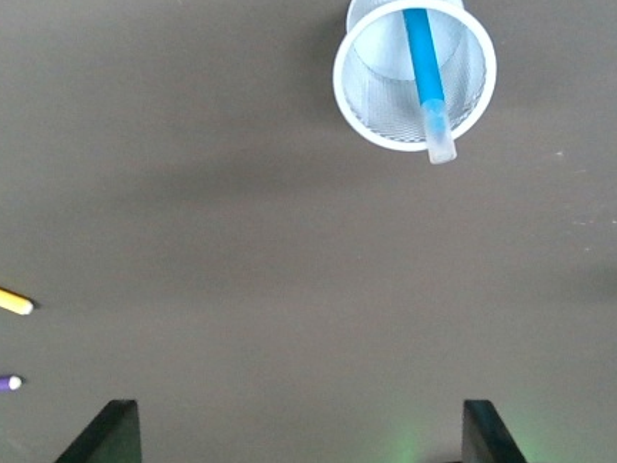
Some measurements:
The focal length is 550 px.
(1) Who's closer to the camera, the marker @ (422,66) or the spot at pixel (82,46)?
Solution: the marker @ (422,66)
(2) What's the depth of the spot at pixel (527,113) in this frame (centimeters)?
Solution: 41.1 centimeters
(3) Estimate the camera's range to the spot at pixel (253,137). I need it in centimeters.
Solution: 45.4 centimeters
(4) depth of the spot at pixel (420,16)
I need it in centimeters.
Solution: 34.2 centimeters
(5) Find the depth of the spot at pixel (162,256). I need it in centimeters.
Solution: 54.4 centimeters
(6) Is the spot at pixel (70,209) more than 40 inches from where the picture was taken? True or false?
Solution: false
